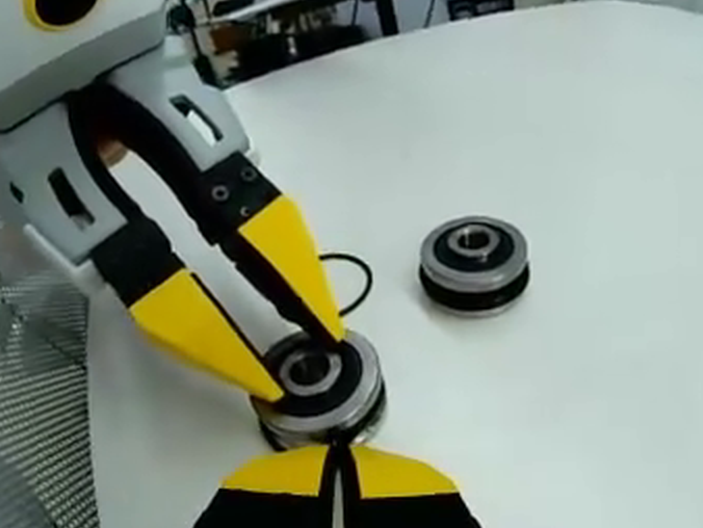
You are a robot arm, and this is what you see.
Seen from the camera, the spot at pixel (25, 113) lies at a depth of 113 mm.
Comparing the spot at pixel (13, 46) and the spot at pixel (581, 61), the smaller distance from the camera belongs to the spot at pixel (13, 46).
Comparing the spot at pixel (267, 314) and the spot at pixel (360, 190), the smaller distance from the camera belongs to the spot at pixel (267, 314).
